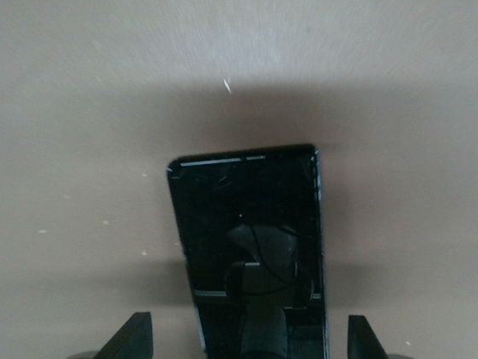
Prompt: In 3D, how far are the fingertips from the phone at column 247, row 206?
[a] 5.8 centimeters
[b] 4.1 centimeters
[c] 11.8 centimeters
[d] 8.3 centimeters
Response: a

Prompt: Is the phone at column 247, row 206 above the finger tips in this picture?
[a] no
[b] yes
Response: b

